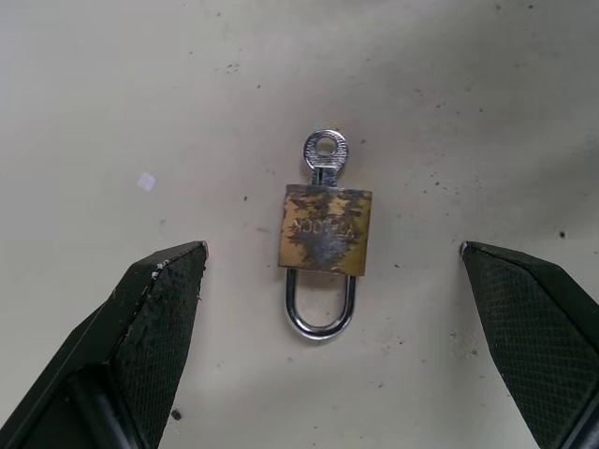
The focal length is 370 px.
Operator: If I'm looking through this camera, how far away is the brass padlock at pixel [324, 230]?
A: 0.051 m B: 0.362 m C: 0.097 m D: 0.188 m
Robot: C
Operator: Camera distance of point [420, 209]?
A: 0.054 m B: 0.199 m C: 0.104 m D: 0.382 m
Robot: C
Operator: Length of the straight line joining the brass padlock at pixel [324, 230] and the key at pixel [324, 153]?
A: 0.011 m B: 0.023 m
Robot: B
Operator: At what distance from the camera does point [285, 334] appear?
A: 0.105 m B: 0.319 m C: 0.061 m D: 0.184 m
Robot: A
